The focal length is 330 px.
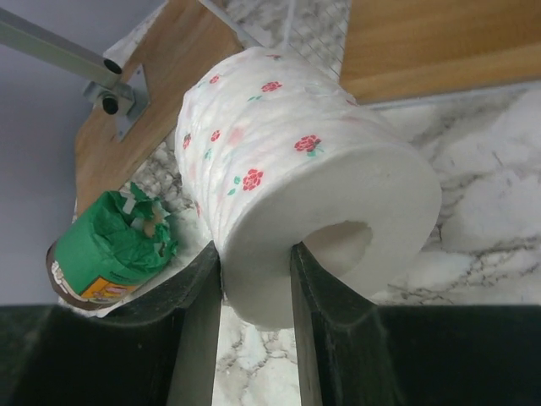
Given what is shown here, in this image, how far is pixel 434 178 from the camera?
0.438ft

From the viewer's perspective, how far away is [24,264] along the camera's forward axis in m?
0.644

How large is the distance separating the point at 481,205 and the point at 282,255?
16.0 cm

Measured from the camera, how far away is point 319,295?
0.277ft

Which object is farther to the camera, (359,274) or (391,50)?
(391,50)

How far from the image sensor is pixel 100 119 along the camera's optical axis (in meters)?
0.626

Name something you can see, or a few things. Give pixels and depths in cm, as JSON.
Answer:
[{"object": "white roll", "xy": [297, 168], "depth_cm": 10.7}]

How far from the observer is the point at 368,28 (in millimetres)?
280

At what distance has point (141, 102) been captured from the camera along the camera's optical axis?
52.0 cm

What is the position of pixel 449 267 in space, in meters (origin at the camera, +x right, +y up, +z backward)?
(0.118, -0.042, -0.221)

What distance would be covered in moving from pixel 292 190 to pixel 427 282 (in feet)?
0.542

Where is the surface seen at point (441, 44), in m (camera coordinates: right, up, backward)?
(0.122, 0.116, -0.238)

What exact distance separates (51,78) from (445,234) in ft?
2.637

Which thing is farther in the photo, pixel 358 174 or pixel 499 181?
pixel 499 181

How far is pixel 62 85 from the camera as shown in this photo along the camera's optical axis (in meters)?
0.709

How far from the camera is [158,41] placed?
0.528 m

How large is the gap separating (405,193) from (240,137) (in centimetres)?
6.9

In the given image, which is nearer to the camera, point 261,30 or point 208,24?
point 261,30
